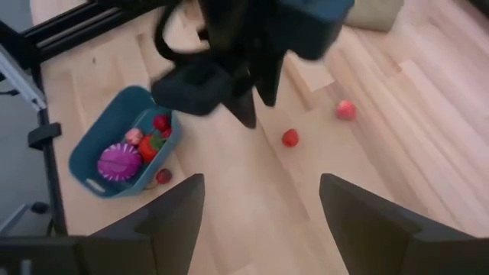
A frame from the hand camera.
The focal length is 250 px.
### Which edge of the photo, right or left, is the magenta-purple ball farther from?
right

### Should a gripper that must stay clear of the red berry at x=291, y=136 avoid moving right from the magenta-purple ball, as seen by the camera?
yes

